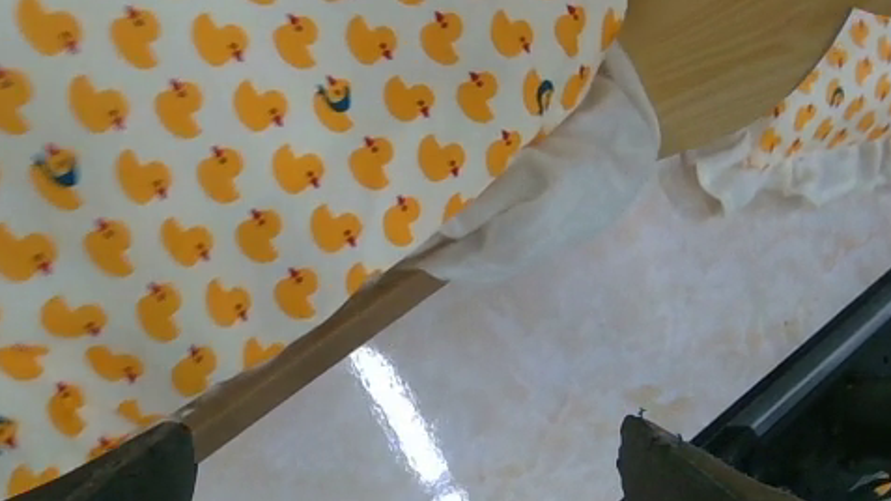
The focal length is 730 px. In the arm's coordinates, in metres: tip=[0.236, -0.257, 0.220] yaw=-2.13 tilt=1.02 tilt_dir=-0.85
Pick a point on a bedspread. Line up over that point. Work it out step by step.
Bedspread: pixel (127, 139)
Where the gripper would land: (223, 424)
Offset right in the picture ≈ -0.051 m
Offset up in the picture ≈ 0.084 m
Picture right, in the arm's axes = (cos(yaw), sin(yaw)) = (cos(-2.13), sin(-2.13)) = (-0.531, -0.848)
Picture up, in the arm's axes = (-sin(yaw), cos(yaw)) = (0.848, -0.531)
Move = offset right * picture right + offset up * picture up = -0.051 * (-0.531, -0.848) + 0.084 * (0.848, -0.531) = (0.098, -0.001) m
New position = tip + move = (0.236, -0.257) + (0.098, -0.001) = (0.334, -0.258) m
Distance to move = sqrt(0.098^2 + (-0.001)^2) = 0.098 m
Lined up already (within 0.02 m)? 0.098 >= 0.02, so no
